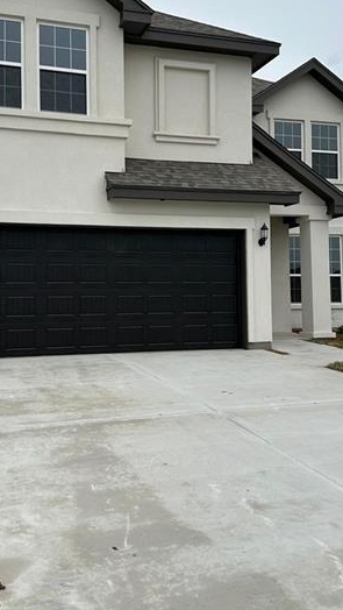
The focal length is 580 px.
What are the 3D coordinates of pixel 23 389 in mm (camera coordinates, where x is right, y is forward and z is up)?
(-1985, 7772, -1127)

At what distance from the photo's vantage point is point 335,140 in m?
16.4

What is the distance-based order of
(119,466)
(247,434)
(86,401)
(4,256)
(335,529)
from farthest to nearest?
1. (4,256)
2. (86,401)
3. (247,434)
4. (119,466)
5. (335,529)

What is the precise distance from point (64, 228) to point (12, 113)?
2.32 m

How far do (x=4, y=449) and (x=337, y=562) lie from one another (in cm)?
301

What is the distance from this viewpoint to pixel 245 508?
13.5 ft

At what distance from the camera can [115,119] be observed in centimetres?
1107

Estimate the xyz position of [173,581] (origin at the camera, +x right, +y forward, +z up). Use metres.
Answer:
(0.01, 3.13, -1.44)

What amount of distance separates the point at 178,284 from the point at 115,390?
170 inches

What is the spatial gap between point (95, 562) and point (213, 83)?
1102 centimetres

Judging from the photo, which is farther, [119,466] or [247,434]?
[247,434]

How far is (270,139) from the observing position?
44.0 ft

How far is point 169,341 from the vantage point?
11.7 meters

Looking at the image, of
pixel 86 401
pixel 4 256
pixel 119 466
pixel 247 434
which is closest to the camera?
pixel 119 466

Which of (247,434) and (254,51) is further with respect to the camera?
(254,51)

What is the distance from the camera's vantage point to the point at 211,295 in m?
11.9

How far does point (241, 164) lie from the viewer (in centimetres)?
1266

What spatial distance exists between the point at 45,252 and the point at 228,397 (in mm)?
5057

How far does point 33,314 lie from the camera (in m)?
10.7

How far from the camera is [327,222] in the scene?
14.0 m

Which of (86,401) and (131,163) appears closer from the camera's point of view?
(86,401)

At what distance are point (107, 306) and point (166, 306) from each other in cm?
122

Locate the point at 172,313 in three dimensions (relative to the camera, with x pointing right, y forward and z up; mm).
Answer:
(19, 11653, -165)
